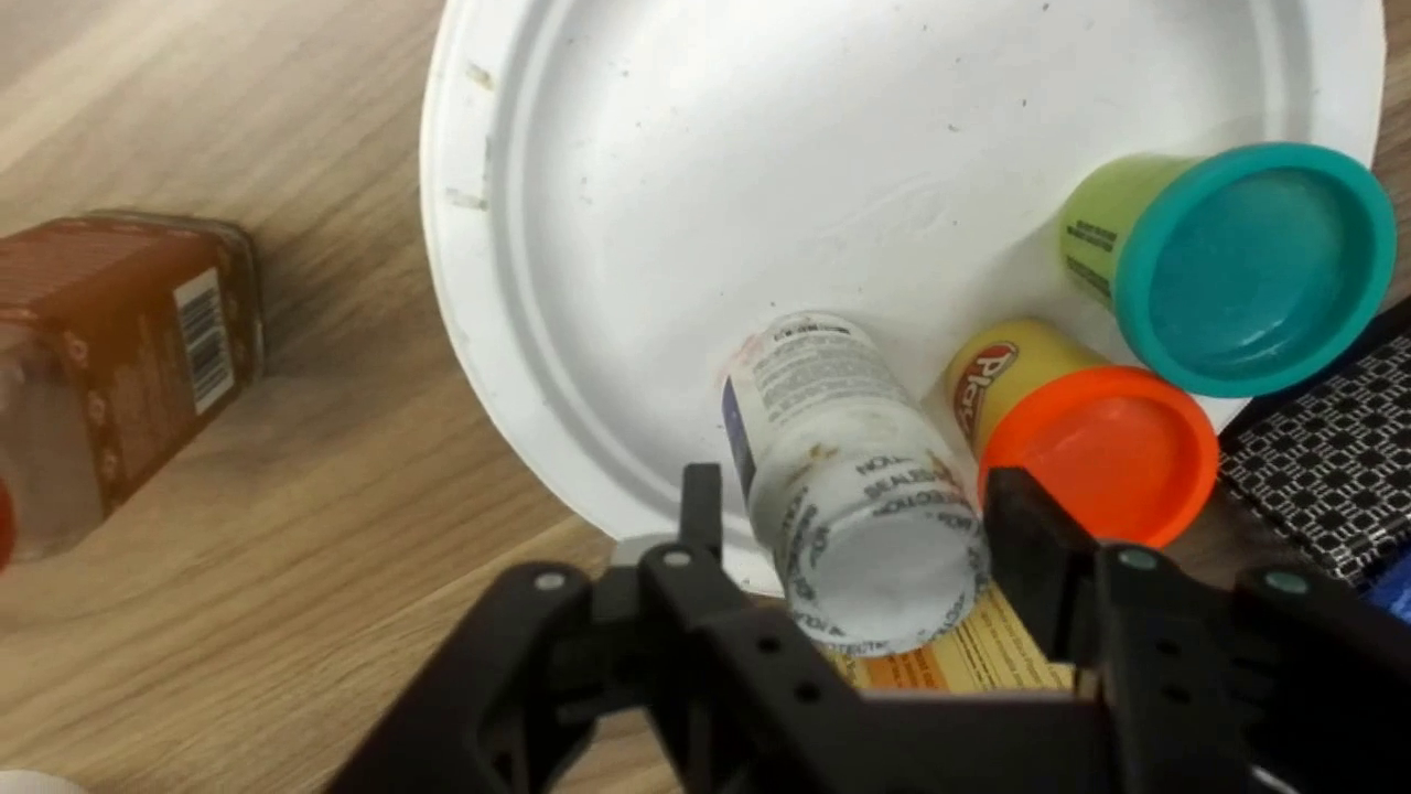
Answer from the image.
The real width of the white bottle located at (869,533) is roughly 42 millimetres.
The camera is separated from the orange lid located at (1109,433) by 177 millimetres.
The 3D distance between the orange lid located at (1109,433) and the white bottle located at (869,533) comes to 68 millimetres.
